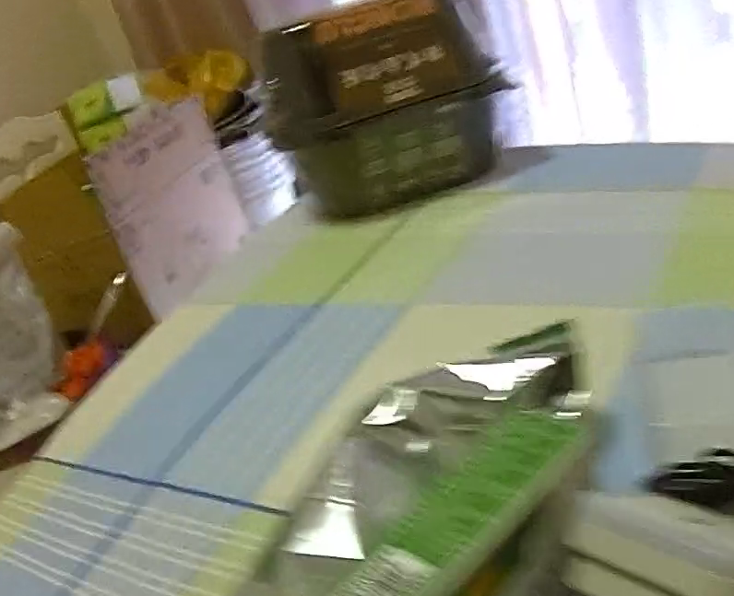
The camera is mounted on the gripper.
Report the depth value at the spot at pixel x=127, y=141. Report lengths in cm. 115.8 centimeters
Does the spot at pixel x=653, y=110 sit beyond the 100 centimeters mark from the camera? yes
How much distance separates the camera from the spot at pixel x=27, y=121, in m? 1.382 meters
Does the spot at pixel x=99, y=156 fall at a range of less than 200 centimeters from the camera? yes
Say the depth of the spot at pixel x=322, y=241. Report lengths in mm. 565 millimeters
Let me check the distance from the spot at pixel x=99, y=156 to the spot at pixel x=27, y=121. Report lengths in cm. 46.4 centimeters
